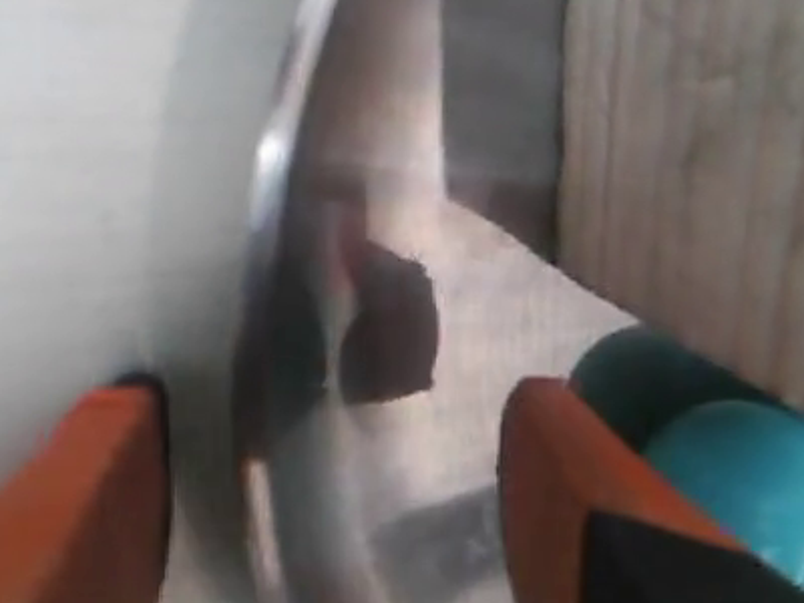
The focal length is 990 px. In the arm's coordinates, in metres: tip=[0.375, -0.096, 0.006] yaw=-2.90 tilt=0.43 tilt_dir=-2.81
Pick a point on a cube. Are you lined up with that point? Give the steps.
Cube: pixel (716, 149)
Where the gripper would land: (333, 435)
Gap right in the image ≈ 0.036 m
Gap up in the image ≈ 0.037 m
Image right, in the arm's axes = (cos(yaw), sin(yaw)) = (cos(-2.90), sin(-2.90)) = (-0.971, -0.239)
Image up, in the arm's axes = (-sin(yaw), cos(yaw)) = (0.239, -0.971)
Move = gap right * image right + gap up * image up = 0.036 * (-0.971, -0.239) + 0.037 * (0.239, -0.971) = (-0.026, -0.045) m
New position = tip + move = (0.375, -0.096) + (-0.026, -0.045) = (0.349, -0.141) m
Length of the move = sqrt((-0.026)^2 + (-0.045)^2) = 0.052 m
Lined up (within 0.02 m)? 0.052 >= 0.02, so no
